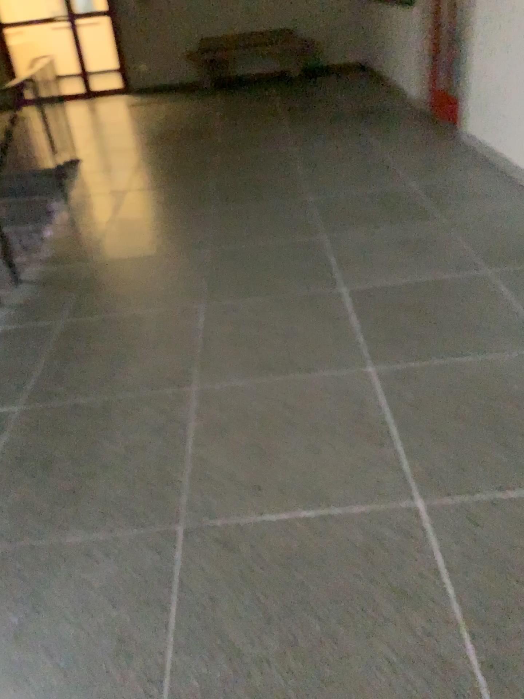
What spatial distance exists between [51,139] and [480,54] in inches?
128

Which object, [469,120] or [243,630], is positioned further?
[469,120]

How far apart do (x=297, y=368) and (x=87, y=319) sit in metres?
1.14

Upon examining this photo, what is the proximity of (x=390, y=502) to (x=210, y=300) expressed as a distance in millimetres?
1493

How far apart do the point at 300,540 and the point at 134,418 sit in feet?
2.74

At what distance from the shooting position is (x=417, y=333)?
2.44m

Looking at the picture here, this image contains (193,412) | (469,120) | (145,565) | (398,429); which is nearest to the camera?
(145,565)

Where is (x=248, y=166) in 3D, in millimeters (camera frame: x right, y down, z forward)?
(-100, -1412, 4742)

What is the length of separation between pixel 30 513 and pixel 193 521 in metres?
0.52

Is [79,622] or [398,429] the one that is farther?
[398,429]

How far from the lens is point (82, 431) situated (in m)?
2.12

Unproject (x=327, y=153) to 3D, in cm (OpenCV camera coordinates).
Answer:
(55, -156, 484)

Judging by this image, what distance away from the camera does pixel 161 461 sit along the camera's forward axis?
195 centimetres

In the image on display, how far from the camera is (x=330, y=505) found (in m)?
1.72

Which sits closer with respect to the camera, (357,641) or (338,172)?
(357,641)

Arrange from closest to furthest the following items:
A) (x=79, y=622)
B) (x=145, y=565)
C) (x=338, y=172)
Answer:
(x=79, y=622)
(x=145, y=565)
(x=338, y=172)

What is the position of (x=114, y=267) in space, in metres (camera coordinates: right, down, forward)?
(-0.83, -0.42, 3.34)

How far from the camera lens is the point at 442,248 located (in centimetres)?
310

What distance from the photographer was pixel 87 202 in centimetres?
432

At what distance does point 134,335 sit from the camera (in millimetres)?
2668

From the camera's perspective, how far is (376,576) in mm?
1501

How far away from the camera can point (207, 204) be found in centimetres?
409

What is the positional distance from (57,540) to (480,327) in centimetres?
177
